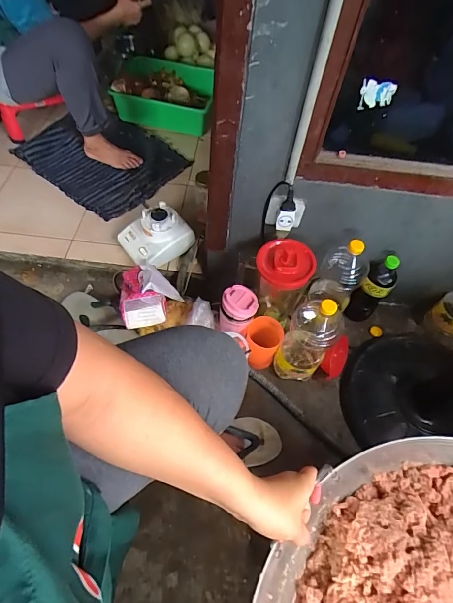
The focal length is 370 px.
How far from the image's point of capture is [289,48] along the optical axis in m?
0.513

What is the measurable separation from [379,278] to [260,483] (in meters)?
0.624

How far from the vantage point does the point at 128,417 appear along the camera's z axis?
13.19 inches

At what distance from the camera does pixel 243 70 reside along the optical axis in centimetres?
55.0

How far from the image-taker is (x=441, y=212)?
0.768 metres

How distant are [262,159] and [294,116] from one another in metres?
0.099

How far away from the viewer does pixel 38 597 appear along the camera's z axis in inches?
7.05

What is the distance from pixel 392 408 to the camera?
2.818 ft

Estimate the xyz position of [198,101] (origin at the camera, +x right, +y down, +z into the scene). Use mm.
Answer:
(-93, -672, 1226)

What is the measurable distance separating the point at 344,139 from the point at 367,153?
0.188 ft

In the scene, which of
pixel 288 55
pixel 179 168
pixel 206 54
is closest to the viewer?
pixel 288 55

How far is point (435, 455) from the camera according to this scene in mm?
578

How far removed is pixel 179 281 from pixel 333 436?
0.560 meters

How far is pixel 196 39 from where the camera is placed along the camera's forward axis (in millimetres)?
1271

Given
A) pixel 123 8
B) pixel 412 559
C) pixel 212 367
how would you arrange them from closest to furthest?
pixel 212 367, pixel 412 559, pixel 123 8

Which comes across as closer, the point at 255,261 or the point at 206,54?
the point at 255,261

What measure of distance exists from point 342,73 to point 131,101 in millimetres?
842

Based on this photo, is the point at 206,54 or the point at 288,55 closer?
the point at 288,55

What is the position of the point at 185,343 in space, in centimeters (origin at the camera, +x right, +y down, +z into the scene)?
(-4.9, 4.9, 43.2)

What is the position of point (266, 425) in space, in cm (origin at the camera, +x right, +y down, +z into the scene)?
(9.0, 28.4, 83.3)

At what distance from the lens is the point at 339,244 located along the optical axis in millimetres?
862

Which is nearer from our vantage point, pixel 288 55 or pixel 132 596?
pixel 288 55

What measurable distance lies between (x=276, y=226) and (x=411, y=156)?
0.291 meters
